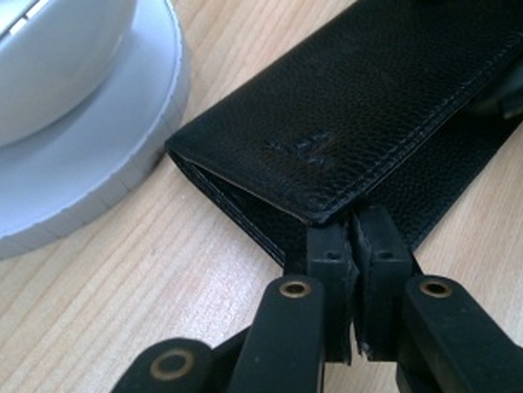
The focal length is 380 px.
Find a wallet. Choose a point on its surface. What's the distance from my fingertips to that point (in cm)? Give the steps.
Where the fingertips would meet: pixel (339, 229), depth ≈ 11.2 cm
Wallet: pixel (347, 130), depth ≈ 10.6 cm
Ahead = object depth - fingertip depth = 10.6 - 11.2 = -0.6 cm
Right of the fingertips ≈ 0.2 cm
Down from the fingertips ≈ -2.8 cm
Total distance = √(ahead² + right² + down²) = √((-0.6)² + 0.2² + (-2.8)²) = 2.9 cm
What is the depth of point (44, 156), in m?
0.139
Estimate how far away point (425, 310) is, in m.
0.063
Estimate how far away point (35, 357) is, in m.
0.124
